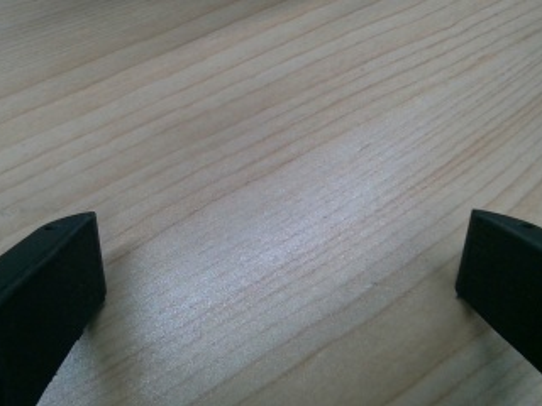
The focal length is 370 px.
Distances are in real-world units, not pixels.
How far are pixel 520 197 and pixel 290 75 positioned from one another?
10.6 cm

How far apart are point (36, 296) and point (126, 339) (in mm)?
58

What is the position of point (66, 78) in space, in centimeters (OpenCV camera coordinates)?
(-9.4, -5.7, 16.0)

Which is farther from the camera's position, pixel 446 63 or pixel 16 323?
pixel 446 63

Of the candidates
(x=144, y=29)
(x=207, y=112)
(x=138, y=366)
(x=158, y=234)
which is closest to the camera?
(x=138, y=366)

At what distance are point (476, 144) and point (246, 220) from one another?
0.10 metres

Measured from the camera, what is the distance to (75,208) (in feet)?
0.43

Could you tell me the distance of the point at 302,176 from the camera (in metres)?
0.15

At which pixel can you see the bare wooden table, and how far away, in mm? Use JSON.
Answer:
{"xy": [263, 127], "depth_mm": 155}

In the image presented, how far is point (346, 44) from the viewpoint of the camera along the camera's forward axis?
0.595 feet

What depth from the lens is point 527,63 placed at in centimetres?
18.3

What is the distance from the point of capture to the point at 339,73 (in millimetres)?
172

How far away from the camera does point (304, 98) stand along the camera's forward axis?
16.4 centimetres

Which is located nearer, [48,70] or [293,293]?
[293,293]

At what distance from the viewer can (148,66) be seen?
16.7cm

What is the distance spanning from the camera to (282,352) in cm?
11.6

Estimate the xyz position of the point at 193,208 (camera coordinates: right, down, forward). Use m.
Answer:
(-0.029, 0.002, 0.136)
